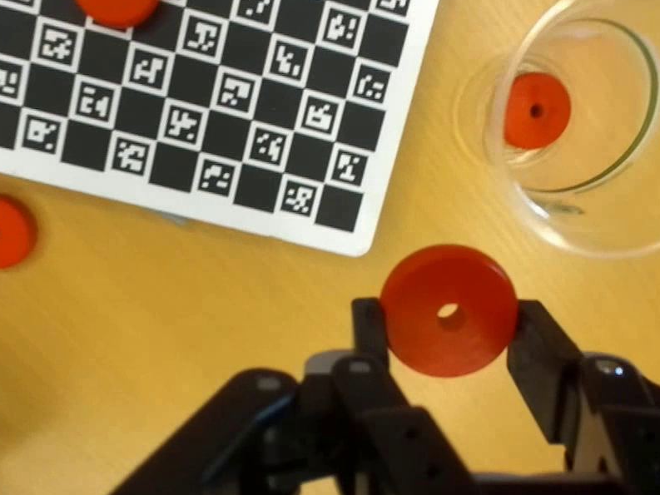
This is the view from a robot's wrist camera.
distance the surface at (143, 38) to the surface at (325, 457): 221 mm
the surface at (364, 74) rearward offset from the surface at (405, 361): 121 mm
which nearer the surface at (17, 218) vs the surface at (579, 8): The surface at (579, 8)
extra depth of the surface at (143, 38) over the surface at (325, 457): 156 mm
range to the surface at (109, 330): 324 mm
